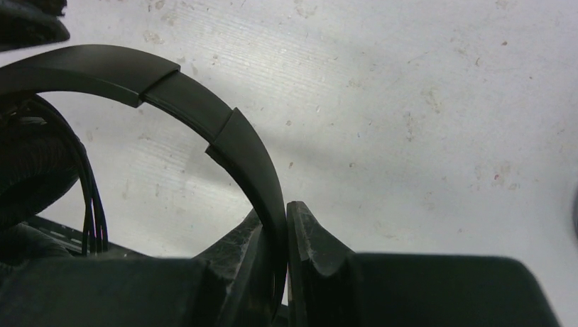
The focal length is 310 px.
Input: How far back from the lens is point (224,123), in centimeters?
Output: 9.1 cm
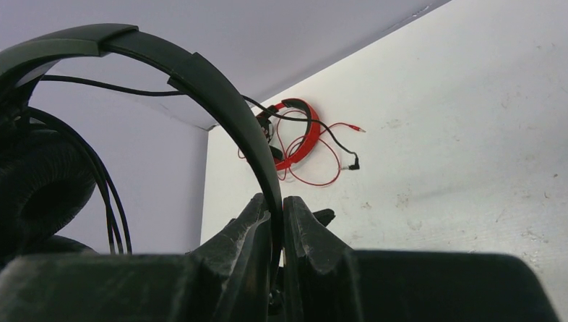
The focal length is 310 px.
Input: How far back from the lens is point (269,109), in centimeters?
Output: 78.4 cm
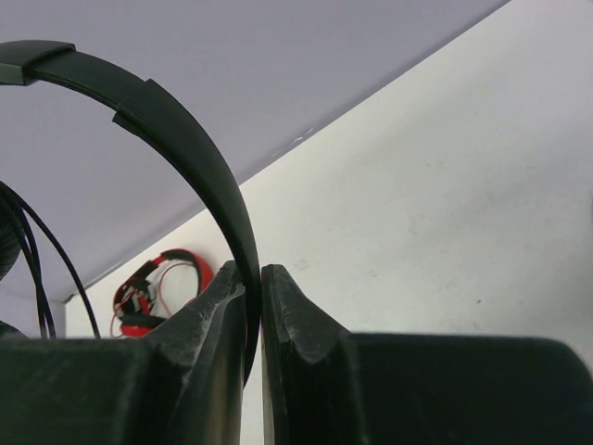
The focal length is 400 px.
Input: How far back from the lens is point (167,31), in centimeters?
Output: 47.1 cm
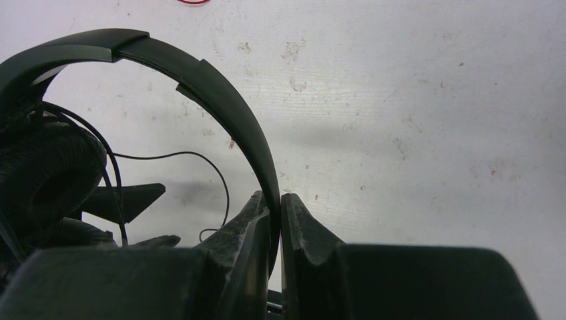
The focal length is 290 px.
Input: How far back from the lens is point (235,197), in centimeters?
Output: 43.7 cm
